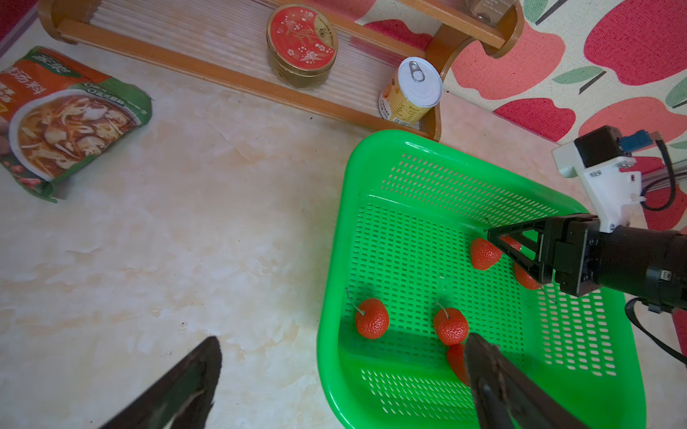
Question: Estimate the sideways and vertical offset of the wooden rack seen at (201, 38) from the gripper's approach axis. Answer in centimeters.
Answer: left 19.2 cm; up 13.8 cm

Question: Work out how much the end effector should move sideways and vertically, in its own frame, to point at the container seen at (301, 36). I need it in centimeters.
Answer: left 5.2 cm; up 13.9 cm

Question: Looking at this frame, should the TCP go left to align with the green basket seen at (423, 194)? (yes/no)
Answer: no

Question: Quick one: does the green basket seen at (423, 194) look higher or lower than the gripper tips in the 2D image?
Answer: higher

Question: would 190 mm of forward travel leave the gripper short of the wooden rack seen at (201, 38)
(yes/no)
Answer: yes

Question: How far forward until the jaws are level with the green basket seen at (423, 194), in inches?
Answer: 9.4 in

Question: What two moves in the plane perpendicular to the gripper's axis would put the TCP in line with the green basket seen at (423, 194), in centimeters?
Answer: right 11.4 cm; down 4.1 cm

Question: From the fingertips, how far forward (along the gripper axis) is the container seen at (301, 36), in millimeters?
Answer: 331 mm

